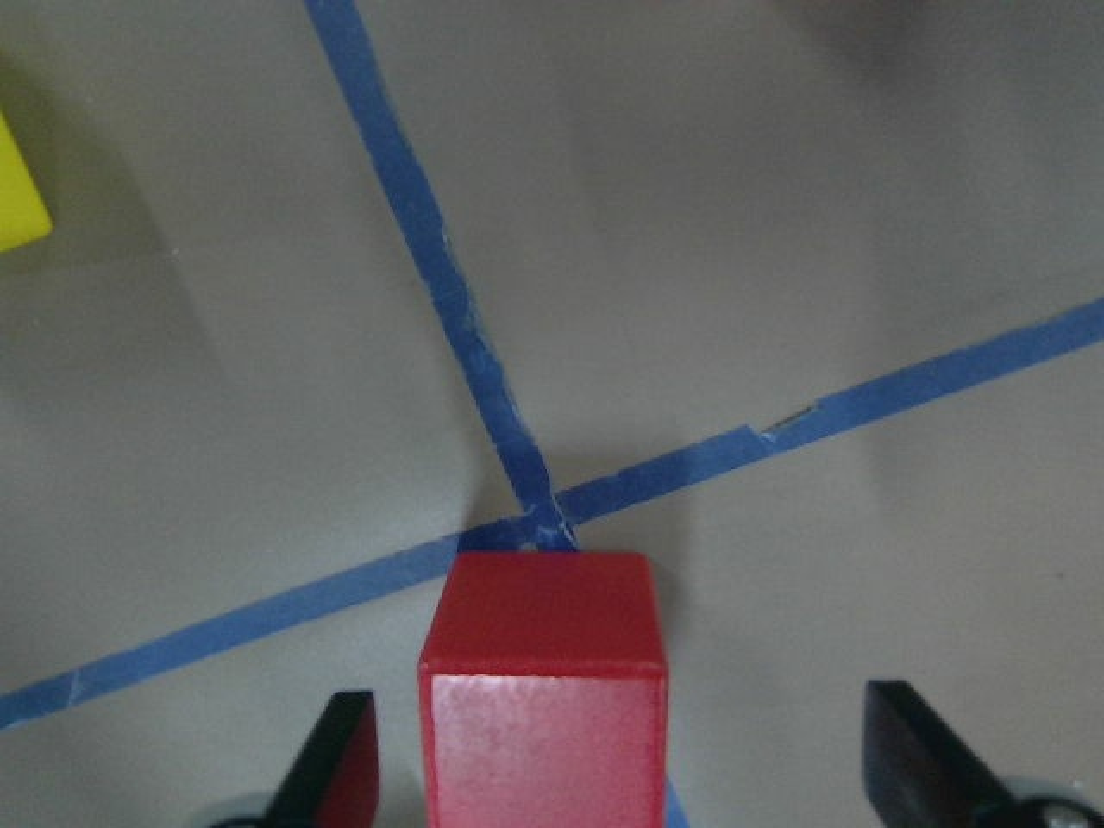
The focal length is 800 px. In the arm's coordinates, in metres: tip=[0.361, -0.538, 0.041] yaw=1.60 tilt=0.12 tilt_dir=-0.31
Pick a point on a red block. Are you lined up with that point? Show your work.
Red block: at (542, 671)
Where the gripper would land: (614, 702)
Offset right in the picture ~ -0.014 m
Offset up in the picture ~ 0.007 m
Picture right, in the arm's axes = (cos(yaw), sin(yaw)) = (cos(1.60), sin(1.60)) = (-0.029, 1.000)
Picture up, in the arm's axes = (-sin(yaw), cos(yaw)) = (-1.000, -0.029)
Move = offset right * picture right + offset up * picture up = -0.014 * (-0.029, 1.000) + 0.007 * (-1.000, -0.029) = (-0.007, -0.014) m
Target = tip + move = (0.361, -0.538) + (-0.007, -0.014) = (0.354, -0.552) m
Distance to move = sqrt((-0.007)**2 + (-0.014)**2) = 0.016 m
Lined up (within 0.02 m)? 0.016 < 0.02, so yes
